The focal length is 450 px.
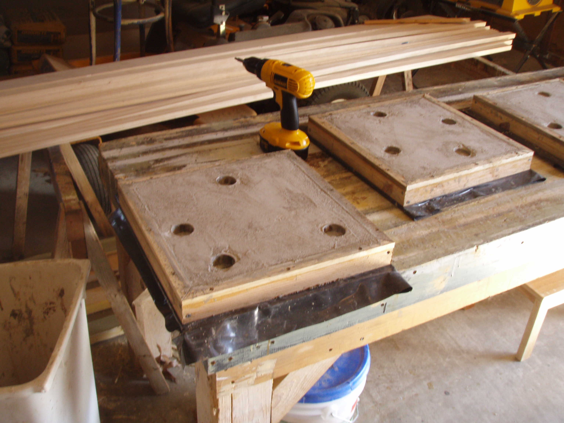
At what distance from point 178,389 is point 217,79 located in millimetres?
1295

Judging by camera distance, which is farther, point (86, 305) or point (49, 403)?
point (86, 305)

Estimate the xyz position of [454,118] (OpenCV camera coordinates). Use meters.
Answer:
(0.53, -0.29, 1.39)

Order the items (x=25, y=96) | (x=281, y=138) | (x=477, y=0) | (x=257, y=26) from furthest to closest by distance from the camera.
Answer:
(x=477, y=0) → (x=257, y=26) → (x=25, y=96) → (x=281, y=138)

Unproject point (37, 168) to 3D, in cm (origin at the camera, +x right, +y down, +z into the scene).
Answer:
(-173, -31, 321)

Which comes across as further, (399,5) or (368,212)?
(399,5)

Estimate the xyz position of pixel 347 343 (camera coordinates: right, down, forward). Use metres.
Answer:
(0.15, 0.31, 1.05)

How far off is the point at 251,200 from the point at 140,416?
110cm

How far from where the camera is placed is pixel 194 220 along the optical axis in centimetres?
96

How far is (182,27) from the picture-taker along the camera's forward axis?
3.38 metres

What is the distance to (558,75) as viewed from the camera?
1931 mm

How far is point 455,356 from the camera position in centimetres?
194

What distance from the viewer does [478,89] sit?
5.90ft

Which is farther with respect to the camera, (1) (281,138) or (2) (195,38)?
(2) (195,38)

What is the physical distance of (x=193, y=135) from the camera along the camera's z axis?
1438 mm

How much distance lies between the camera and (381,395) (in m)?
1.77

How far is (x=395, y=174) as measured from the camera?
3.67 ft

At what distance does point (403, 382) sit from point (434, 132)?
3.46 feet

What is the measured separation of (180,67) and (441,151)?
4.07ft

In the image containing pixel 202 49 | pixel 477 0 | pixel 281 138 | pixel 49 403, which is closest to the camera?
pixel 49 403

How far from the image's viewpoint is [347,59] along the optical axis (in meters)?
2.23

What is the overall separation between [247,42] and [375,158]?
1418 mm

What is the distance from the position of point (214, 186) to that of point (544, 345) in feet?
5.70
